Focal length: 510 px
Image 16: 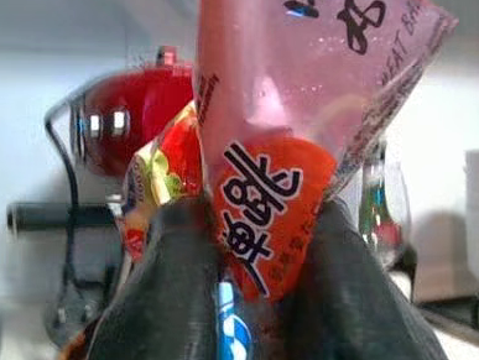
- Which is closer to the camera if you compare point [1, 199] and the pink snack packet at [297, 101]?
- The pink snack packet at [297, 101].
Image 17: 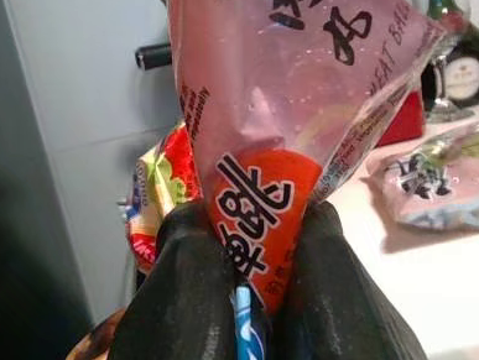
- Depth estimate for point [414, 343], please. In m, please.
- Around 0.064 meters.
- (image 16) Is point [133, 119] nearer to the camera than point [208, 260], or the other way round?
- Point [208, 260].
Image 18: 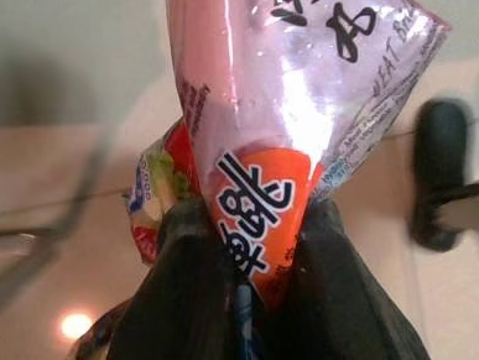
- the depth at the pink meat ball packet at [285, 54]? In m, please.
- Around 0.061 meters.
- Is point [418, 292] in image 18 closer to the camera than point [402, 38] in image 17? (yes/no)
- No.
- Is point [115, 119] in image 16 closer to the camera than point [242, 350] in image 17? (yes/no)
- No.
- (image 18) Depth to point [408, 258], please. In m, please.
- Around 0.670 meters.
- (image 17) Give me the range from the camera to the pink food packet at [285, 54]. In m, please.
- Around 0.065 meters.
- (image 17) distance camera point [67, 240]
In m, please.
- Around 0.705 meters.
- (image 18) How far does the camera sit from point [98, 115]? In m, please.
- Around 0.618 meters.
